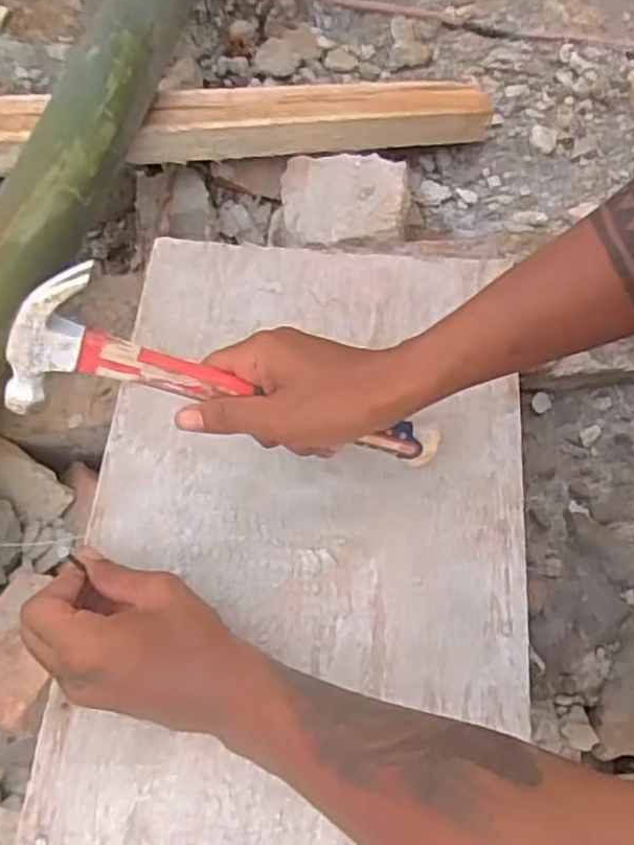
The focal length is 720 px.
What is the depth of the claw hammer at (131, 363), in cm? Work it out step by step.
Edge pixels: (8, 378), (438, 434)
Actual size parallel to the image plane ~ 26.7 cm
Size in the image = sqrt((438 - 8)**2 + (434 - 378)**2) = 434 px
Distance = focal length * actual size / size in the image = 720 * 26.7 / 434 = 44.3 cm
